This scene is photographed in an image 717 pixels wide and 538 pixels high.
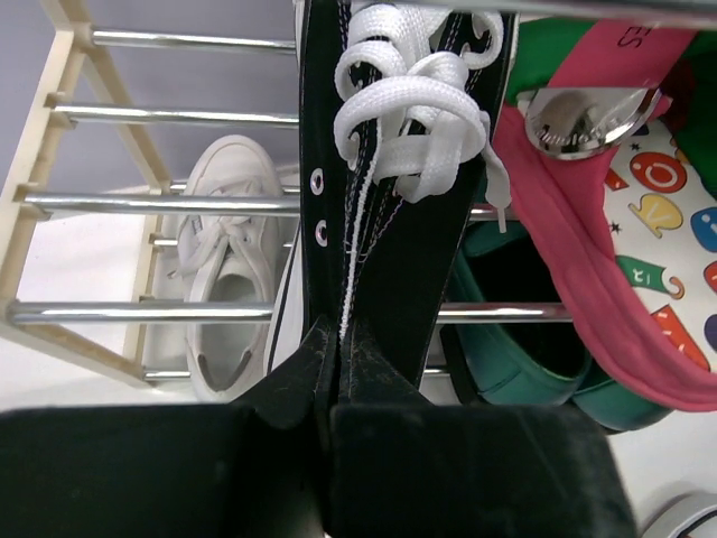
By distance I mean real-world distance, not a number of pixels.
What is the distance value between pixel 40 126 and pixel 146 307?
0.377ft

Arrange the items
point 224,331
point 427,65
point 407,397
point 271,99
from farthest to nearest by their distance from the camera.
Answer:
point 271,99 > point 224,331 > point 427,65 > point 407,397

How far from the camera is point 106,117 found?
0.769 feet

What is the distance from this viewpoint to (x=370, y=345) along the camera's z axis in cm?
11.2

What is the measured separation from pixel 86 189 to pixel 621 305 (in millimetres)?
458

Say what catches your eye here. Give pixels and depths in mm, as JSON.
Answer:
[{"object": "sneaker", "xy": [392, 224], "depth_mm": 145}, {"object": "rods", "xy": [168, 116], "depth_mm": 238}]

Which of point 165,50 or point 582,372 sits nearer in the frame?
point 582,372

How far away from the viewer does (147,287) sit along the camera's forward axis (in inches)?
14.34

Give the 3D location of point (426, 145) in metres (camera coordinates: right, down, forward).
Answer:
(0.017, -0.035, 0.118)

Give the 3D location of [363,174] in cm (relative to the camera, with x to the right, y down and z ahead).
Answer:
(0.0, -2.7, 11.8)

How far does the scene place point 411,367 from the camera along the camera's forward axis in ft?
0.544

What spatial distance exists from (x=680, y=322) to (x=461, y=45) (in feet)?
0.465

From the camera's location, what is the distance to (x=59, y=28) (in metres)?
0.246

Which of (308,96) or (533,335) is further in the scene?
(533,335)

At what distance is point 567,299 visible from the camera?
0.675 ft

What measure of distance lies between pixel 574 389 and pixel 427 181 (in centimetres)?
21.2

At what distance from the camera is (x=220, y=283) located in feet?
0.977

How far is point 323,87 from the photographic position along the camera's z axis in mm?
134
